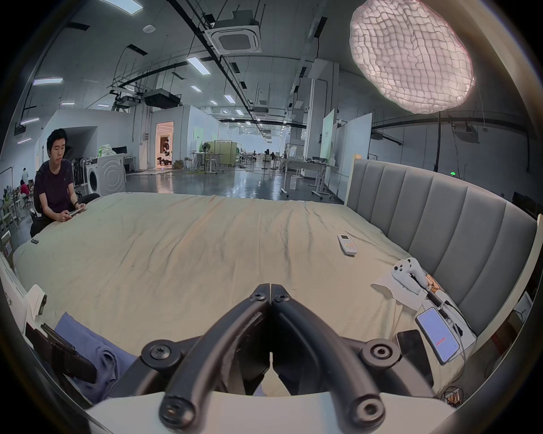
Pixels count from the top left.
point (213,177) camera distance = 462.9 centimeters.
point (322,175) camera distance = 351.4 centimeters.
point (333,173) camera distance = 377.9 centimeters.
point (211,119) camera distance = 617.9 centimeters.
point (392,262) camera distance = 46.2 centimeters.
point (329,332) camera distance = 5.5 centimeters.
